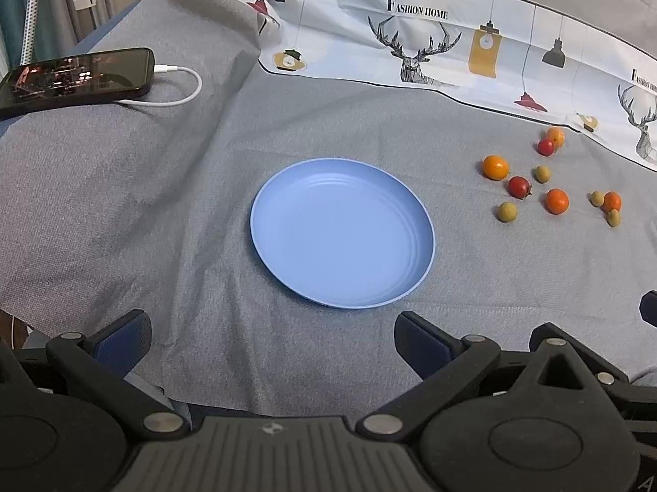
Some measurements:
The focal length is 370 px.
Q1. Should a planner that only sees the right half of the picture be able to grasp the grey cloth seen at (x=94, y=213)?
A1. no

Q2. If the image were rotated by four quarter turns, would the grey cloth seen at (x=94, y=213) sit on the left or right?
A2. left

